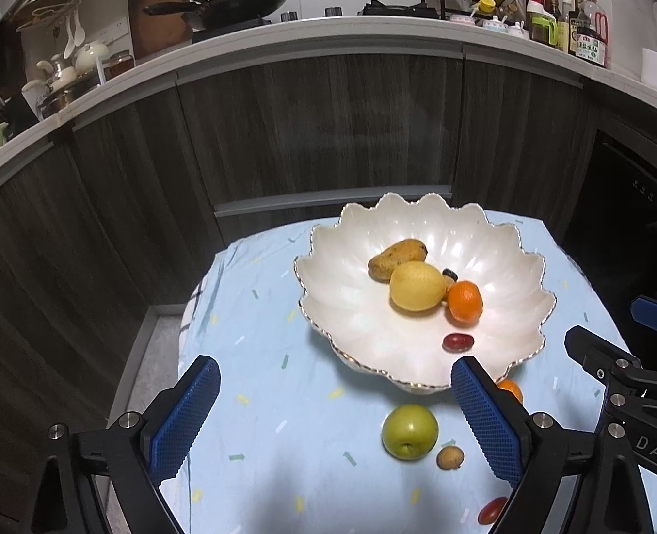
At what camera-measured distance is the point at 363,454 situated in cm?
22.0

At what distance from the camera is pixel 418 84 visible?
0.496m

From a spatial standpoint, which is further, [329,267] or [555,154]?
[555,154]

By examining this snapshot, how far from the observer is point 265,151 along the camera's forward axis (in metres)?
0.594

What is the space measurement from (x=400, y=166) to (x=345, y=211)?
1.039ft

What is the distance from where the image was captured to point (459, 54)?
0.441 meters

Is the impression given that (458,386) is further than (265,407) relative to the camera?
No

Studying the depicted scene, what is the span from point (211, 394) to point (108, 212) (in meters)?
0.828

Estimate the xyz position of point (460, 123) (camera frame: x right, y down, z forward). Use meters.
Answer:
(0.283, -0.312, 0.544)

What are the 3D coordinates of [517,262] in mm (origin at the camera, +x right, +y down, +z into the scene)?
(231, -7, 312)

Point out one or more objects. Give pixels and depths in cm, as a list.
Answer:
- white scalloped bowl (339, 285): 35.1 cm
- small round table (252, 334): 32.4 cm
- lemon (418, 286): 29.7 cm
- small brown fruit (451, 458): 19.3 cm
- green apple (409, 432): 19.7 cm
- red date (458, 342): 27.3 cm

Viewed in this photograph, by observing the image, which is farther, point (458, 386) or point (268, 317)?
point (268, 317)

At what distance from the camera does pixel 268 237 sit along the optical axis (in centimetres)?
45.9

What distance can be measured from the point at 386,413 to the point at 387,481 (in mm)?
66

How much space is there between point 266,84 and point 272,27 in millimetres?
122

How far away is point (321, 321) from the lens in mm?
275

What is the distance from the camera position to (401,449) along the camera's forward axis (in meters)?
0.199

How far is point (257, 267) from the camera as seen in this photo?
0.408m
